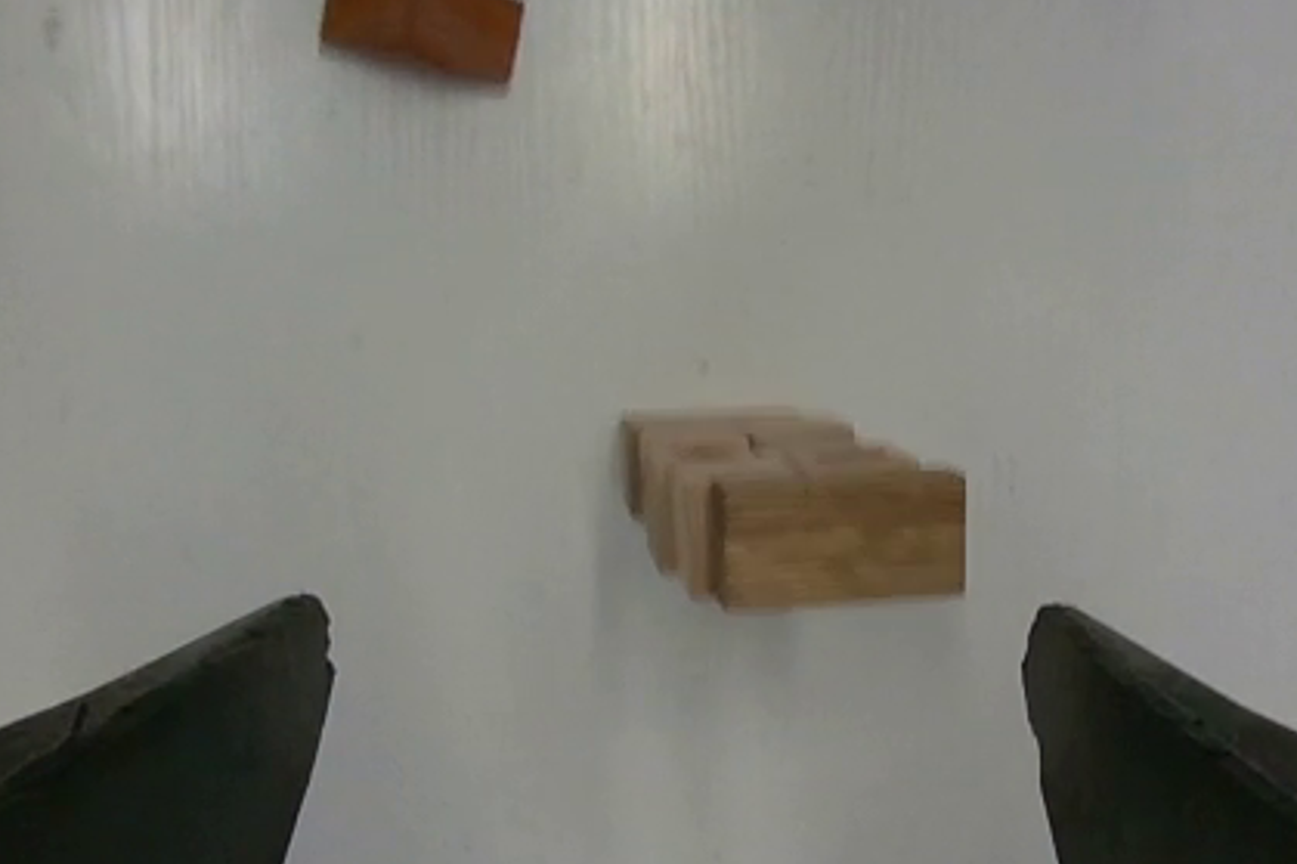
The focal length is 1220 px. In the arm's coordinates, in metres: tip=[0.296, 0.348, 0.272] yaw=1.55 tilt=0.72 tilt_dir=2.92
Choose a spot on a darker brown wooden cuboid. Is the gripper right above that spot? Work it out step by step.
Darker brown wooden cuboid: at (772, 512)
Going straight down, the gripper lands at: (577, 396)
Gap right in the image ≈ 0.038 m
Gap up in the image ≈ -0.013 m
Image right, in the arm's axes = (cos(yaw), sin(yaw)) = (cos(1.55), sin(1.55)) = (0.021, 1.000)
Image up, in the arm's axes = (-sin(yaw), cos(yaw)) = (-1.000, 0.021)
Move = gap right × image right + gap up × image up = 0.038 × (0.021, 1.000) + (-0.013) × (-1.000, 0.021) = (0.014, 0.038) m
Target = tip + move = (0.296, 0.348) + (0.014, 0.038) = (0.310, 0.386) m
Distance to move = √(0.014² + 0.038²) = 0.040 m
Lined up (within 0.02 m)? 0.040 ≥ 0.02, so no
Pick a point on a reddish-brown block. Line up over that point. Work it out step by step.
Reddish-brown block: at (428, 17)
Going straight down, the gripper lands at: (577, 396)
Gap right in the image ≈ -0.042 m
Gap up in the image ≈ 0.115 m
Image right, in the arm's axes = (cos(yaw), sin(yaw)) = (cos(1.55), sin(1.55)) = (0.021, 1.000)
Image up, in the arm's axes = (-sin(yaw), cos(yaw)) = (-1.000, 0.021)
Move = gap right × image right + gap up × image up = -0.042 × (0.021, 1.000) + 0.115 × (-1.000, 0.021) = (-0.116, -0.040) m
Target = tip + move = (0.296, 0.348) + (-0.116, -0.040) = (0.180, 0.308) m
Distance to move = √((-0.116)² + (-0.040)²) = 0.123 m
Lined up to begin with (within 0.02 m)? 0.123 ≥ 0.02, so no
